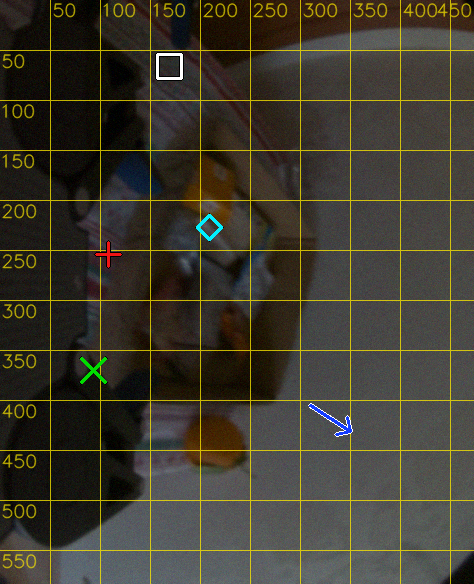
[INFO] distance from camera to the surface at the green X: 6 cm
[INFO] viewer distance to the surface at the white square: 25 cm
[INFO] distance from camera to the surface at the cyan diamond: 28 cm
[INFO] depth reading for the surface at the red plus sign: 23 cm
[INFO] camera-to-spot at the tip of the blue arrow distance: 29 cm
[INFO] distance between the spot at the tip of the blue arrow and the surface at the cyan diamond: 31 cm
